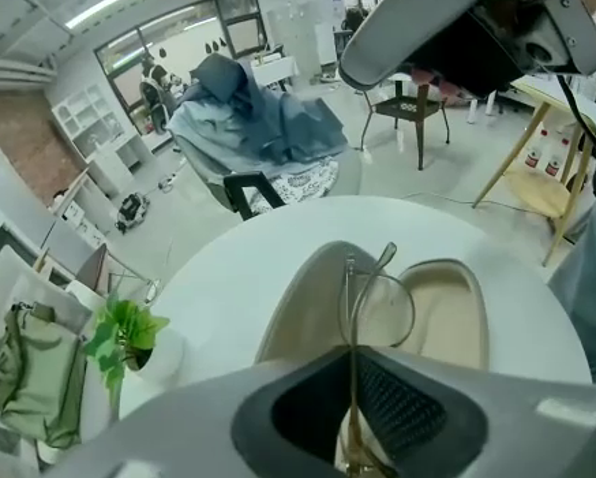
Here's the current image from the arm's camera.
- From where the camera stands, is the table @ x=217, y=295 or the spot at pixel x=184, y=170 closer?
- the table @ x=217, y=295
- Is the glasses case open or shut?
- The glasses case is open.
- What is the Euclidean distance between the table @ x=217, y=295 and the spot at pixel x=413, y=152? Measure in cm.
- 164.2 centimetres
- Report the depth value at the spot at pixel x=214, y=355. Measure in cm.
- 18.5 centimetres
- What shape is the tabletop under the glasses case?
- Round
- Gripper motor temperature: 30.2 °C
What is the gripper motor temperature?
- 30.2 °C
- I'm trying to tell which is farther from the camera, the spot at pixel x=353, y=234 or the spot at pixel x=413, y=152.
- the spot at pixel x=413, y=152
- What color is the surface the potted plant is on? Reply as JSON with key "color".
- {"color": "white"}
